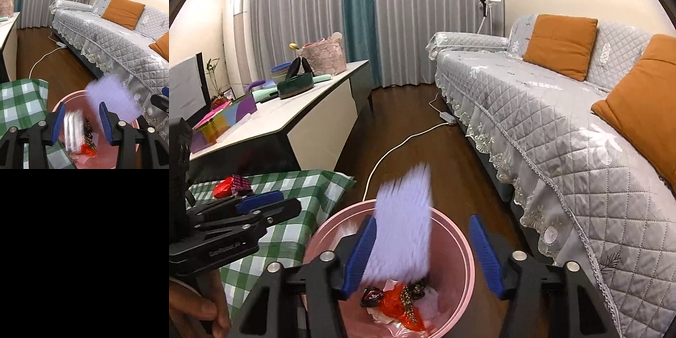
distant one of the green checked table near <6, 103>, the grey quilted sofa near <115, 41> - the grey quilted sofa
measured depth of the point at <152, 17> - 28.8 inches
the point at <17, 126> z distance from camera - 5.8 inches
proximity winner the point at <122, 22> vs the point at <87, 34> - the point at <87, 34>
